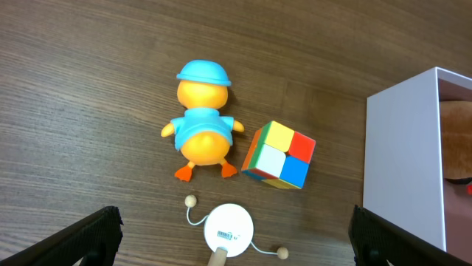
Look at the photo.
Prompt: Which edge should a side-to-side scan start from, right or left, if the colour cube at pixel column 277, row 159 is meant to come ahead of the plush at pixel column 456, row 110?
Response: left

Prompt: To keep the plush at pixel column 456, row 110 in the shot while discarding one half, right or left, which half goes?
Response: left

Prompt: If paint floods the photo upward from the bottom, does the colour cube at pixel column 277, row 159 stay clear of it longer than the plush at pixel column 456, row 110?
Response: no

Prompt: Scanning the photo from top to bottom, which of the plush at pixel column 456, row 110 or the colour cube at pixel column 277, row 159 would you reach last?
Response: the colour cube

